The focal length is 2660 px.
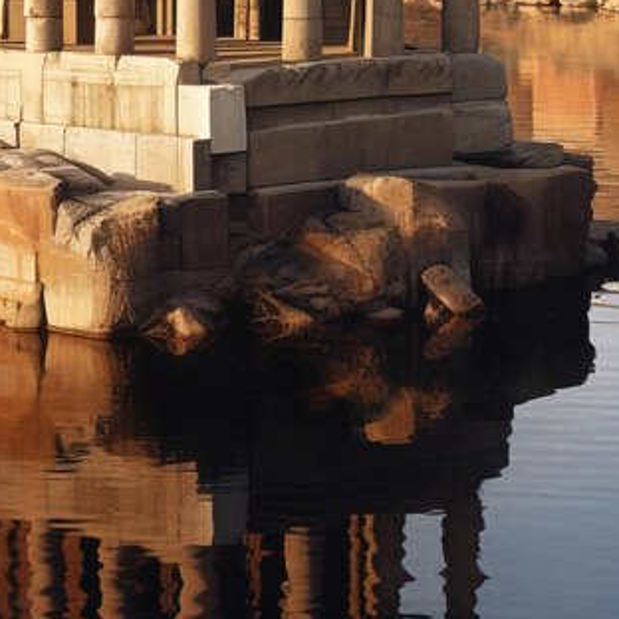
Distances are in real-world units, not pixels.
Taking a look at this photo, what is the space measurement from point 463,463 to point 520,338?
4.65 metres

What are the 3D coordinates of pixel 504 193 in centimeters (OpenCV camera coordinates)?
(193, -115, 2635)

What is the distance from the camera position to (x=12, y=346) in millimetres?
23572

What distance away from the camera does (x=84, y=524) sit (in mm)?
18080

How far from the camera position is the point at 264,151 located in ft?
82.9

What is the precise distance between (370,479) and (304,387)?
2963mm

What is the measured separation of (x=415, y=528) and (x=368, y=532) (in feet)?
1.13

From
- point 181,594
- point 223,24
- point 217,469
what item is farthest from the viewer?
point 223,24

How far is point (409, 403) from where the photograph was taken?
2189cm

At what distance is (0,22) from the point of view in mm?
29858

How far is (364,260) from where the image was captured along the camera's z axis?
24.8 m

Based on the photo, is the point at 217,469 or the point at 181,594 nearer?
the point at 181,594

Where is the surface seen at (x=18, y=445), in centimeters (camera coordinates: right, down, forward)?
(-222, 104, 2024)

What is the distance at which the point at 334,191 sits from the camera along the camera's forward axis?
25.8 m

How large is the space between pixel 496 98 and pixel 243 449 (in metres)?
9.01

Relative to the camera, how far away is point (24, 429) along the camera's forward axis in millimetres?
20674

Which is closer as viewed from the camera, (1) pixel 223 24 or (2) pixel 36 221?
(2) pixel 36 221

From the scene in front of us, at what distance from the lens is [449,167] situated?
27.3 m

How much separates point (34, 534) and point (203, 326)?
19.9 feet

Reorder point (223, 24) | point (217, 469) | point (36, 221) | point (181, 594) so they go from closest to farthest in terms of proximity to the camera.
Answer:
point (181, 594) < point (217, 469) < point (36, 221) < point (223, 24)

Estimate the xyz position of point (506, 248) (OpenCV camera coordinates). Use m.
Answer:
(1.97, -0.60, 26.53)

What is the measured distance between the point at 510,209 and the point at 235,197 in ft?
9.89

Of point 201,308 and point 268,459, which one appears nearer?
point 268,459
